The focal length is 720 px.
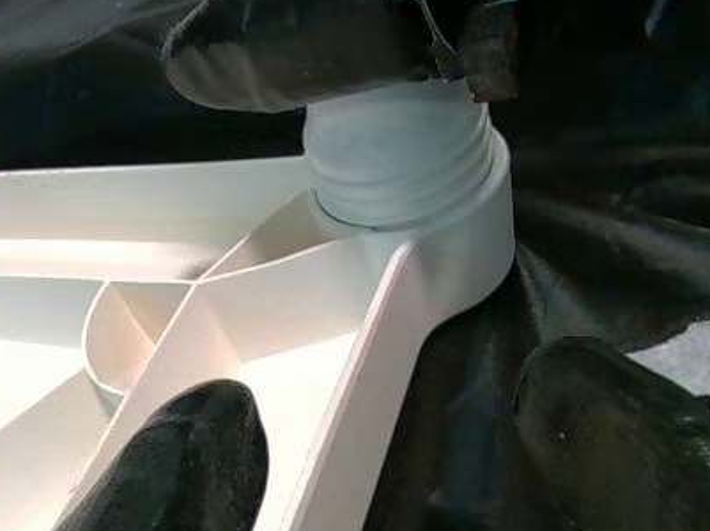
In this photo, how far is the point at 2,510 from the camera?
0.170 meters

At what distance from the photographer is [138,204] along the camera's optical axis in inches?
9.91

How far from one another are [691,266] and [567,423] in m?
0.129

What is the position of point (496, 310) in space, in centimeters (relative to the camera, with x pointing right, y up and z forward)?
(4.0, -1.3, 20.9)

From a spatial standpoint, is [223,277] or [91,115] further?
[91,115]

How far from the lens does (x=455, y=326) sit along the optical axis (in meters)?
0.206

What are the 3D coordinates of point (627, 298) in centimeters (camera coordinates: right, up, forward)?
(7.5, -0.9, 20.3)

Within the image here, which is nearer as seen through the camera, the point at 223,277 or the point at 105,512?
the point at 105,512

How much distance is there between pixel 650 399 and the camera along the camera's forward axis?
3.12 inches

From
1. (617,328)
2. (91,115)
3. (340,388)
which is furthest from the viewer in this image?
(91,115)

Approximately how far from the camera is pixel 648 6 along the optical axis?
0.119 metres

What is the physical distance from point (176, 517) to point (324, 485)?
2.59 inches

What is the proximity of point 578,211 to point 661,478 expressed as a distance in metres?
0.167

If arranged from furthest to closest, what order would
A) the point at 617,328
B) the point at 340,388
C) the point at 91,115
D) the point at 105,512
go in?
the point at 91,115
the point at 617,328
the point at 340,388
the point at 105,512

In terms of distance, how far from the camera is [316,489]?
12.5cm

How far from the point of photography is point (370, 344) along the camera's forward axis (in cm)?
15.3

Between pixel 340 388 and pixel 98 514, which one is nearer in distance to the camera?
pixel 98 514

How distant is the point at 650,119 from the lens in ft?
0.801

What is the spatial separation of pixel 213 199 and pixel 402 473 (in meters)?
0.112

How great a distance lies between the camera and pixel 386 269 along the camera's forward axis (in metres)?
0.172

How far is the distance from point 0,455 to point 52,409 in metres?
0.016

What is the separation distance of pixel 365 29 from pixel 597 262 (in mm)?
116

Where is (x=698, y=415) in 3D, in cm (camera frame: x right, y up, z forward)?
(3.6, -1.6, 7.5)
